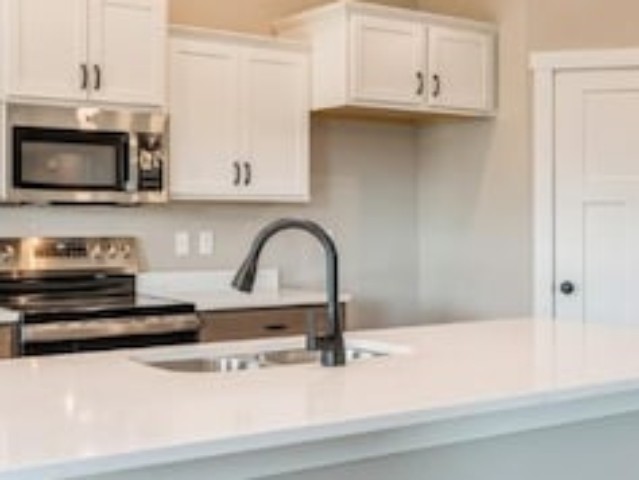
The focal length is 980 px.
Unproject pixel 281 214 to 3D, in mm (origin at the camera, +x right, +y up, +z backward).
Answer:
(-199, 134, -5007)

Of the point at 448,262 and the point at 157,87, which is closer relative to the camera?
the point at 157,87

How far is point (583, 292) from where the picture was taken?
487 centimetres

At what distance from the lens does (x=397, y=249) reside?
17.6 feet

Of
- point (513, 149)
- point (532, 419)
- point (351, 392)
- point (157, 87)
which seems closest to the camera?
point (351, 392)

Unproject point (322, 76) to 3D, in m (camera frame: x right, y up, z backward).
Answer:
(0.01, 0.79, -4.70)

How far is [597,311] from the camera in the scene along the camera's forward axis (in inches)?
191

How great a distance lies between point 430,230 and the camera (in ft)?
17.6

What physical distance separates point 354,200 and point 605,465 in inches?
108

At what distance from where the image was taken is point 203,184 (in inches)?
174

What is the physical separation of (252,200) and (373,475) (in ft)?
8.75

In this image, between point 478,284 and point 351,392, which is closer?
point 351,392

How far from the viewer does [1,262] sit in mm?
4119

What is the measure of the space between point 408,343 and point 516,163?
2372 mm

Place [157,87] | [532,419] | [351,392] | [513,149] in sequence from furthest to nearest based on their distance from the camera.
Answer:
1. [513,149]
2. [157,87]
3. [532,419]
4. [351,392]

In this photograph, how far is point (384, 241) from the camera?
530 centimetres

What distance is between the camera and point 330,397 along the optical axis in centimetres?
193

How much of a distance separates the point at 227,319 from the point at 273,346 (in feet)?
5.00

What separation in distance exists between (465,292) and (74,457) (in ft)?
12.8

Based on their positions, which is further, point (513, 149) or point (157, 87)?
point (513, 149)

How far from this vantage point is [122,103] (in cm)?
403

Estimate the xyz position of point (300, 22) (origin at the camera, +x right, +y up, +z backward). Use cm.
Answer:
(-10, 108, -483)

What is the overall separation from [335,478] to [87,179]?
2305mm
